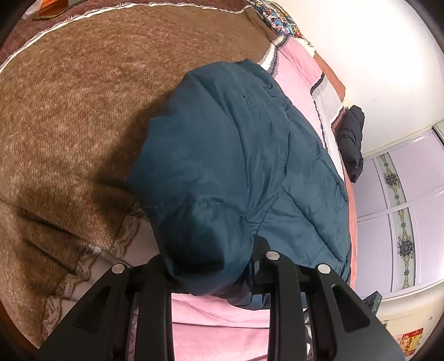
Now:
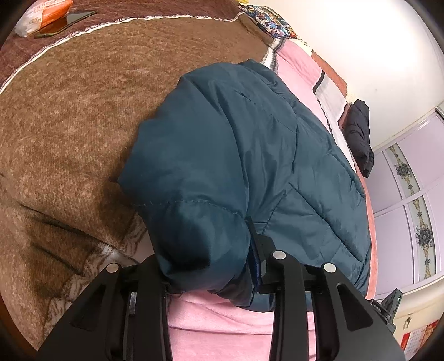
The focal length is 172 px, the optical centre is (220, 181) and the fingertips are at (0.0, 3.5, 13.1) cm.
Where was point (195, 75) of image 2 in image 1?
[200, 73]
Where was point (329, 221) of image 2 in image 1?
[314, 223]
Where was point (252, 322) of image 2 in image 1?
[229, 318]
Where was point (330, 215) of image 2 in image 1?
[315, 218]
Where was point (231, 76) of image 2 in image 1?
[233, 77]
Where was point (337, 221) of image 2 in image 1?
[321, 224]
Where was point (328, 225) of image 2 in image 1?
[313, 227]
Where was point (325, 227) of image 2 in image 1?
[310, 228]
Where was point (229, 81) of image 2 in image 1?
[231, 81]
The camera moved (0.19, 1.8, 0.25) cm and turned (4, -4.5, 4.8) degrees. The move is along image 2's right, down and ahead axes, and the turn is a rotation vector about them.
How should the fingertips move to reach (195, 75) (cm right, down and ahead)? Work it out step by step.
In image 1: (200, 73)
Lens distortion: too large to triangulate
Depth by eye ≈ 13.6 cm
Right of the camera ≈ -2.3 cm
Down from the camera ≈ -9.9 cm
Offset = (right, down, depth) − fingertips = (-2.3, -9.9, 13.6) − (0.0, 3.5, 13.1) = (-2.3, -13.4, 0.5) cm
Between the fingers? no
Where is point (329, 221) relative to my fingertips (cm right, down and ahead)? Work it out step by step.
In image 1: (314, 223)
Lens distortion: too large to triangulate
Depth by eye ≈ 20.2 cm
Right of the camera ≈ 15.5 cm
Down from the camera ≈ 5.6 cm
Offset = (right, down, depth) − fingertips = (15.5, 5.6, 20.2) − (0.0, 3.5, 13.1) = (15.5, 2.1, 7.1) cm
Between the fingers? no
